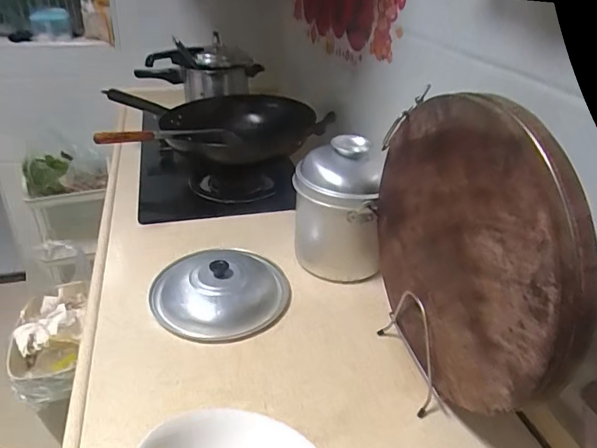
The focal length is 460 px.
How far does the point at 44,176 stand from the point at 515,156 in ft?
5.969

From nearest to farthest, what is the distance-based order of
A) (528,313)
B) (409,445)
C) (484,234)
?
(528,313), (484,234), (409,445)

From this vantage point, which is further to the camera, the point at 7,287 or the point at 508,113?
the point at 7,287

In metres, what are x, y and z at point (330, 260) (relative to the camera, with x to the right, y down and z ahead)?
(0.062, 0.070, 0.888)

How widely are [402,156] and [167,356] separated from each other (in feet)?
1.504

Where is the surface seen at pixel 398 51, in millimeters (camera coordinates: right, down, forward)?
(206, -353, 943)

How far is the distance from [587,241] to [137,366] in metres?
0.611

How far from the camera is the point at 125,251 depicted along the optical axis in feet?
3.365

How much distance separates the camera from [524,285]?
434mm

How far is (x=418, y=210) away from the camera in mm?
628

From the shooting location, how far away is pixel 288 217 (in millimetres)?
1136

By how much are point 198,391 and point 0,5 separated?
160.5 centimetres

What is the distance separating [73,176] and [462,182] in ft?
5.895

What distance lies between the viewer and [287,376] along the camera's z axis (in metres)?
0.667

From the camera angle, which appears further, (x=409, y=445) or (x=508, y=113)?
(x=409, y=445)

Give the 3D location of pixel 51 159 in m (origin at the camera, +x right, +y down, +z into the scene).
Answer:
(-1.074, -0.279, 2.003)

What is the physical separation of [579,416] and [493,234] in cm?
18.6

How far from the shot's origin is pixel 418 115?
0.607 metres

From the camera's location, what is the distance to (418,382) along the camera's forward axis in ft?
2.208

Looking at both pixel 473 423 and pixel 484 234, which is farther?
pixel 473 423

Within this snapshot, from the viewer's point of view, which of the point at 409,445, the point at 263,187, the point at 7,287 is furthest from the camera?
the point at 7,287

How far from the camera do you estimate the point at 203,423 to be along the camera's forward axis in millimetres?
511

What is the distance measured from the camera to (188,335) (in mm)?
731
